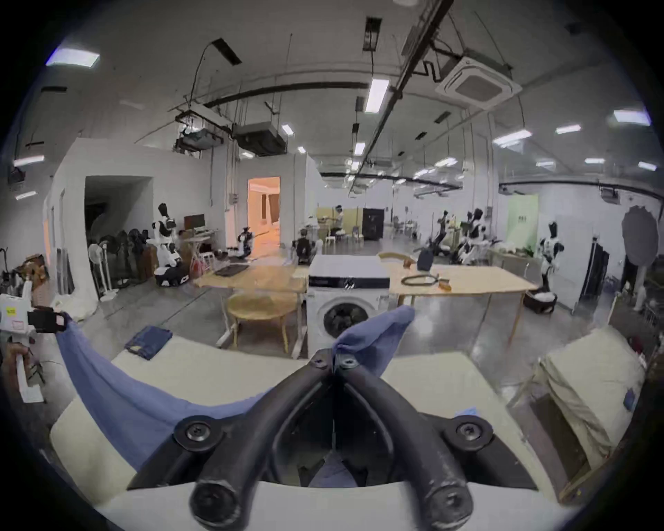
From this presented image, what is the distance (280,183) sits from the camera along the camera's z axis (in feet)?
19.057

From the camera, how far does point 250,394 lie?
0.670m

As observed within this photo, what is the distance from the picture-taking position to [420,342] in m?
1.980

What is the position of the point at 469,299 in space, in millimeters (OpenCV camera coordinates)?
(2456, 604, 2940)

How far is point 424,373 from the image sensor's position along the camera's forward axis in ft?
2.601

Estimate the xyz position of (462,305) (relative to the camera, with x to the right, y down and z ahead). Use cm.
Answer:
(214.9, 65.9, 274.8)

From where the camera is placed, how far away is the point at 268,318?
60.85 inches

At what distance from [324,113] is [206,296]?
7.326 meters

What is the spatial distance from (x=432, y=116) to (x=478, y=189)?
337.8 centimetres

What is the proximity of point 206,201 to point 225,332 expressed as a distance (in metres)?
5.120

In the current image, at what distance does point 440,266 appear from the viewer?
6.530 feet

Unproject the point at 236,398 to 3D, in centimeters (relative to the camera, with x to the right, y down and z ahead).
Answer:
(-40.0, 55.6, 63.4)

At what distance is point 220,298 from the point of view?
8.880ft

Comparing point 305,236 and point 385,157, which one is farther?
point 385,157

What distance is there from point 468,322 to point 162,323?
4153 mm

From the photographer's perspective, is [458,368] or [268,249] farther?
[268,249]

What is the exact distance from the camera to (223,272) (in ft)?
5.397

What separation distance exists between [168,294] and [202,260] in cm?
142.3

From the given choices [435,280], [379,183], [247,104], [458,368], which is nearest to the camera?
[458,368]

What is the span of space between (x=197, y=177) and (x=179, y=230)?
177.9cm

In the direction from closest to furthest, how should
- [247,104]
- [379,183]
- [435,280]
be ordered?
[435,280] < [247,104] < [379,183]

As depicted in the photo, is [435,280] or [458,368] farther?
[435,280]

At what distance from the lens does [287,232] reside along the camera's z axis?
244.73 inches
